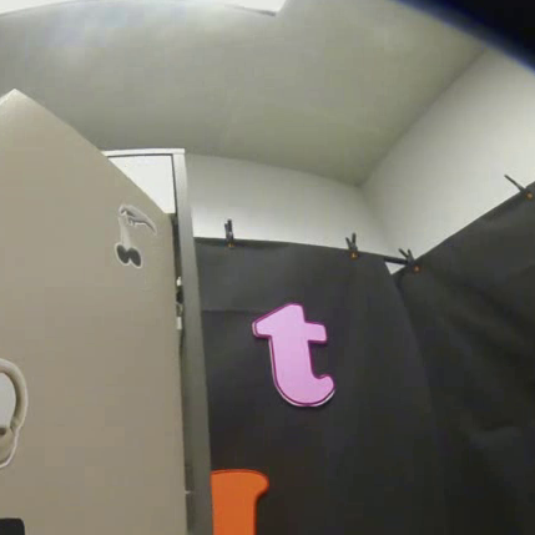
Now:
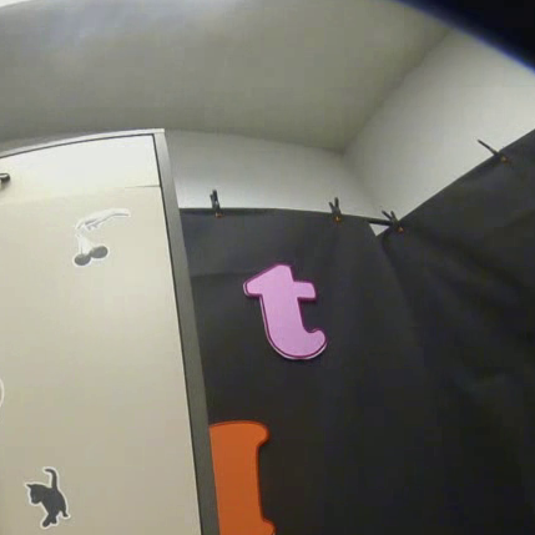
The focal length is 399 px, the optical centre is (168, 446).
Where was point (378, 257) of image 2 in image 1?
[393, 298]
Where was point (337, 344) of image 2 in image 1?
[345, 391]
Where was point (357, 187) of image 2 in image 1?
[373, 224]
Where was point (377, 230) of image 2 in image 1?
[392, 269]
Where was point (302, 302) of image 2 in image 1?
[312, 345]
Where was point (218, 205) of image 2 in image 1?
[232, 235]
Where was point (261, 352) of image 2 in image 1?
[267, 398]
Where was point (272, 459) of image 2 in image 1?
[270, 509]
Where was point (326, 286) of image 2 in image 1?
[337, 328]
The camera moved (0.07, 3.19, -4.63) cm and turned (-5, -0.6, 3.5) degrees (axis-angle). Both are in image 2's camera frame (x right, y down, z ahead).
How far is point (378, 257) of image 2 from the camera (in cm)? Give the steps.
Match in image 1: (393, 298)
Lens distortion: too large to triangulate
Depth ~ 86.3 cm
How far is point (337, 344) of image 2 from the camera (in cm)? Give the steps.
Match in image 1: (345, 391)
Lens distortion: too large to triangulate
Depth ~ 85.1 cm
